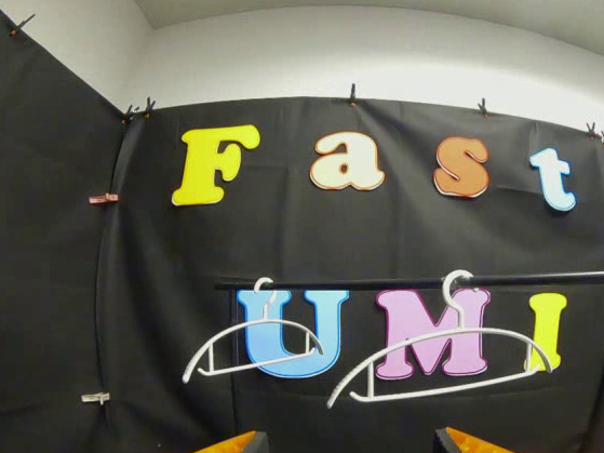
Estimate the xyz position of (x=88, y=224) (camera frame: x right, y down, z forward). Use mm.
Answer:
(-699, -34, 972)

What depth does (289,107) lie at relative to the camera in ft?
3.96

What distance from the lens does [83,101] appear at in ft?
3.08

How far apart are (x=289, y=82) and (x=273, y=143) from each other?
0.51 metres

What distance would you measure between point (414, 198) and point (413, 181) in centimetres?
7.2

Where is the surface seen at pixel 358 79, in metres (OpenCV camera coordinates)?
(0.223, -0.753, 1.404)

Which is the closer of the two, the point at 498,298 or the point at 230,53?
the point at 498,298

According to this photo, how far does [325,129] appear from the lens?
1164 millimetres

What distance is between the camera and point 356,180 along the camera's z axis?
3.591ft

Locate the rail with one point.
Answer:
[475, 280]

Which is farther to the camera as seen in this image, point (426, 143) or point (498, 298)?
point (426, 143)

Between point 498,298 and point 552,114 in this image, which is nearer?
point 498,298

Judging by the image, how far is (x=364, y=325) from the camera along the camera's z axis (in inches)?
36.09

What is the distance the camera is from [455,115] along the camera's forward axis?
1.16 meters

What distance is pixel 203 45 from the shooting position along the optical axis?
162.3 centimetres

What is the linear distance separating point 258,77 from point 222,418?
1.57 m

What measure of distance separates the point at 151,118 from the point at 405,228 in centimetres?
105.8

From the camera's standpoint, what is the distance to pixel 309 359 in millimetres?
895
